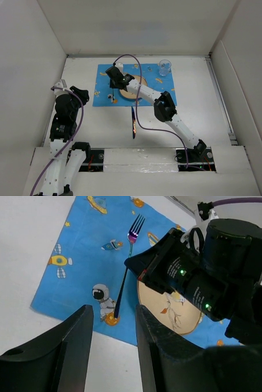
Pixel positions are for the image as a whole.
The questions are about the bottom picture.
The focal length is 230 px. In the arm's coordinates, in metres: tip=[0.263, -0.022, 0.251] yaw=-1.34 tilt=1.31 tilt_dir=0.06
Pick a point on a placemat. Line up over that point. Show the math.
Placemat: pixel (80, 252)
Spot straight below the gripper: (34, 344)
Offset right in the picture ≈ 0.062 m
Offset up in the picture ≈ 0.176 m
Picture right, in the arm's axes = (cos(yaw), sin(yaw)) = (cos(-1.34), sin(-1.34)) = (0.229, -0.973)
Picture up, in the arm's axes = (-sin(yaw), cos(yaw)) = (0.973, 0.229)
Move = offset right * picture right + offset up * picture up = 0.062 * (0.229, -0.973) + 0.176 * (0.973, 0.229) = (0.185, -0.020) m
Goal = tip + move = (0.263, -0.022) + (0.185, -0.020) = (0.448, -0.042) m
Length of the move = sqrt(0.185^2 + (-0.020)^2) = 0.186 m
Lined up before the move (within 0.02 m)? 0.186 >= 0.02, so no
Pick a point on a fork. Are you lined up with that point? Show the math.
Fork: pixel (132, 238)
Spot straight below the gripper: (34, 344)
Offset right in the picture ≈ 0.186 m
Offset up in the picture ≈ 0.245 m
Picture right, in the arm's axes = (cos(yaw), sin(yaw)) = (cos(-1.34), sin(-1.34)) = (0.229, -0.973)
Picture up, in the arm's axes = (-sin(yaw), cos(yaw)) = (0.973, 0.229)
Move = offset right * picture right + offset up * picture up = 0.186 * (0.229, -0.973) + 0.245 * (0.973, 0.229) = (0.281, -0.125) m
Goal = tip + move = (0.263, -0.022) + (0.281, -0.125) = (0.544, -0.147) m
Length of the move = sqrt(0.281^2 + (-0.125)^2) = 0.308 m
Lined up (within 0.02 m)? 0.308 >= 0.02, so no
